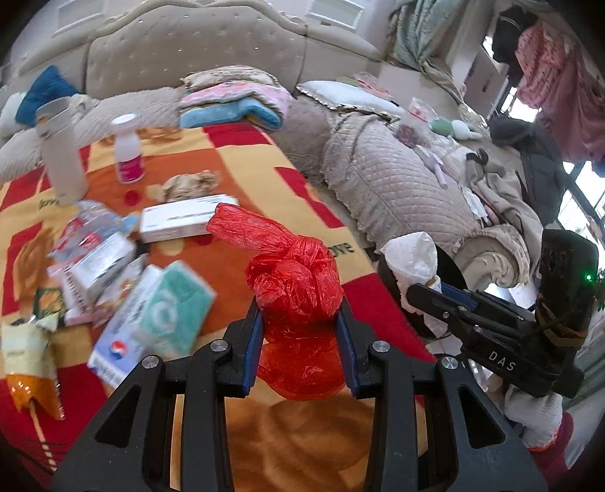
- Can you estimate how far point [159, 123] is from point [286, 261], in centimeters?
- Roughly 97.3 cm.
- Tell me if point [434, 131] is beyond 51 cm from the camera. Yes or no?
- Yes.
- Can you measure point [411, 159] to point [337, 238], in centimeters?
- It comes to 81.5 cm.
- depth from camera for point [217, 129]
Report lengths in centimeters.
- Somewhere near 45.9 cm.
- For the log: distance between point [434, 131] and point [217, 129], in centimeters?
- Roughly 120.1 cm in a straight line.
